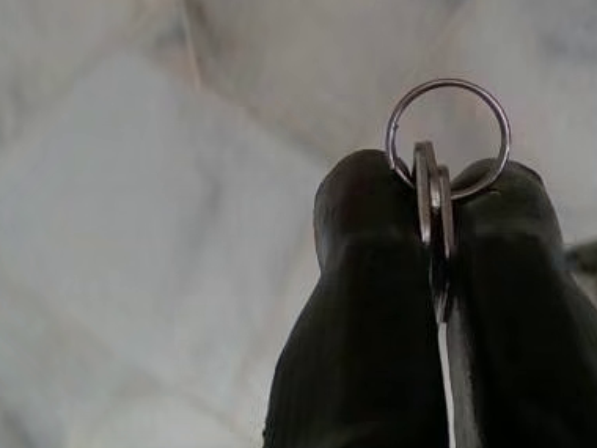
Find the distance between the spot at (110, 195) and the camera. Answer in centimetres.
Approx. 71.7 centimeters.

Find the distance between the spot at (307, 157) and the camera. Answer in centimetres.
Approx. 64.2 centimeters.

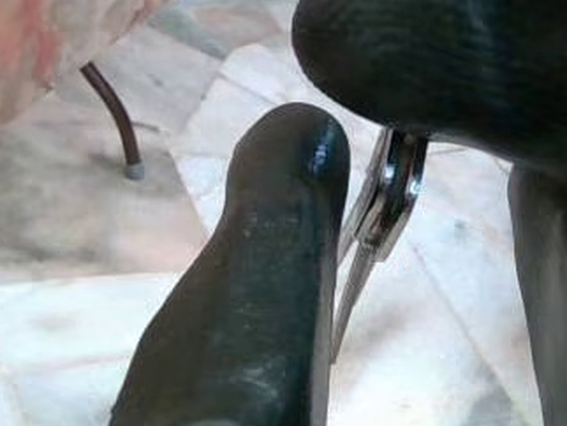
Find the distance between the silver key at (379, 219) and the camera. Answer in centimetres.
Approx. 10.5 centimeters.

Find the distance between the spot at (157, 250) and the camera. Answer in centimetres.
Approx. 101.5 centimeters.

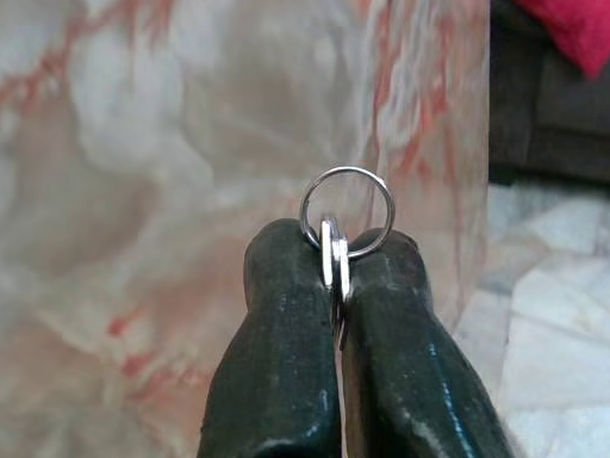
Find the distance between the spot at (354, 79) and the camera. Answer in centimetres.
Approx. 35.5 centimeters.

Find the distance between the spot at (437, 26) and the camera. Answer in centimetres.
Approx. 46.3 centimeters.

